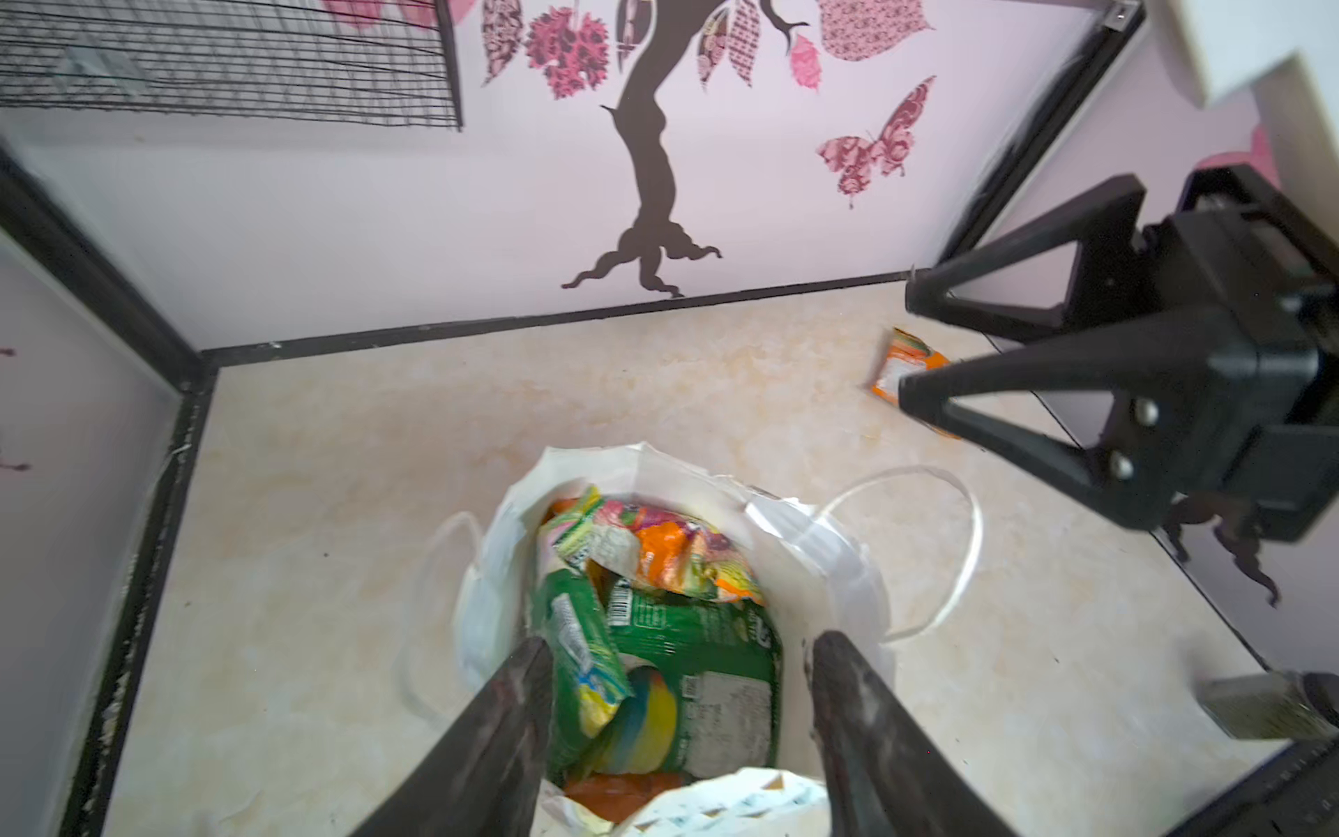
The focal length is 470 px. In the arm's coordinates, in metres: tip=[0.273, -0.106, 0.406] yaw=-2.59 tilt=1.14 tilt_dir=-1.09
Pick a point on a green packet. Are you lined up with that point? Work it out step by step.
Green packet: pixel (593, 687)
Where the gripper would land if lowered vertically: (622, 751)
Offset right in the image ≈ -0.019 m
Offset up in the image ≈ 0.026 m
Image right, in the arm's axes = (cos(yaw), sin(yaw)) = (cos(-2.59), sin(-2.59)) = (-0.852, -0.524)
Image up, in the arm's axes = (-sin(yaw), cos(yaw)) = (0.524, -0.852)
Move = offset right × image right + offset up × image up = -0.019 × (-0.852, -0.524) + 0.026 × (0.524, -0.852) = (0.030, -0.012) m
Goal = tip + move = (0.273, -0.106) + (0.030, -0.012) = (0.303, -0.118) m
Length of the move = √(0.030² + (-0.012)²) = 0.032 m
Lined up (within 0.02 m)? 0.032 ≥ 0.02, so no
